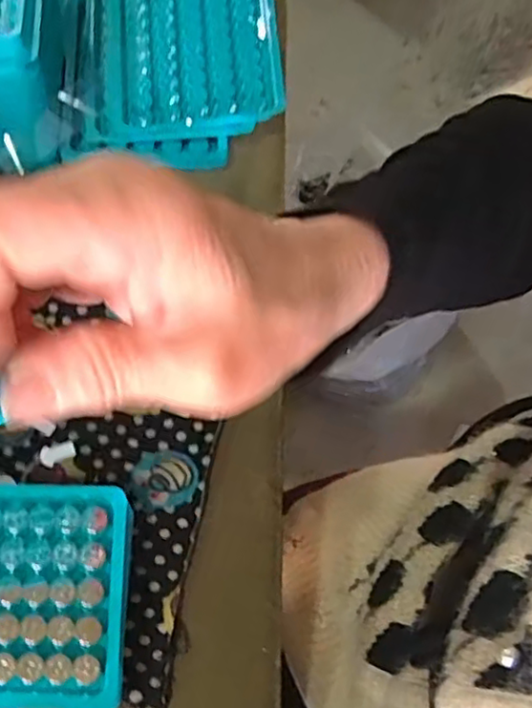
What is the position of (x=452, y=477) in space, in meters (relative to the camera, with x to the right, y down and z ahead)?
(0.103, 0.074, 0.383)

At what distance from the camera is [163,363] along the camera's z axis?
0.174 m

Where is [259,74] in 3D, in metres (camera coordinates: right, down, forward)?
(-0.009, -0.150, 0.416)

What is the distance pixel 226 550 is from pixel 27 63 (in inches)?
9.94

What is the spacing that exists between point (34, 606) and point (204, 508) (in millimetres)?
95

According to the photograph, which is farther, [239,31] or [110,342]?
[239,31]

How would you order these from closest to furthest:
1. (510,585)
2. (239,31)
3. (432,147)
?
1. (510,585)
2. (432,147)
3. (239,31)

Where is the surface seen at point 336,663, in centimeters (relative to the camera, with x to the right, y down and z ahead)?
(4.0, 17.4, 34.7)

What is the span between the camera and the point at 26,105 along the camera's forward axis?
0.353 m

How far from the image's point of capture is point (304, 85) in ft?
5.251

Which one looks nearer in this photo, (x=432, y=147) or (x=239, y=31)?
(x=432, y=147)

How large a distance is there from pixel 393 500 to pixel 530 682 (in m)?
0.221

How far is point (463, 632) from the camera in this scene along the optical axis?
0.821 ft

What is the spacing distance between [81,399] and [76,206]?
5.0 cm

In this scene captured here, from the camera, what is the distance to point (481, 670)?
227mm

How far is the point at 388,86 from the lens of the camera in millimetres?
1617

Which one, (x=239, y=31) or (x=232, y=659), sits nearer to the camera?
(x=232, y=659)

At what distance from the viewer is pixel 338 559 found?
41.1cm

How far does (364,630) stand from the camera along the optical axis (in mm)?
322

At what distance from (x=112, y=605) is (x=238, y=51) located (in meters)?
0.324

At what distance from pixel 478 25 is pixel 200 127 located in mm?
1135

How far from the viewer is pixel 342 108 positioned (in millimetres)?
1610

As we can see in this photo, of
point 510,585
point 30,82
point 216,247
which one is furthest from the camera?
point 30,82
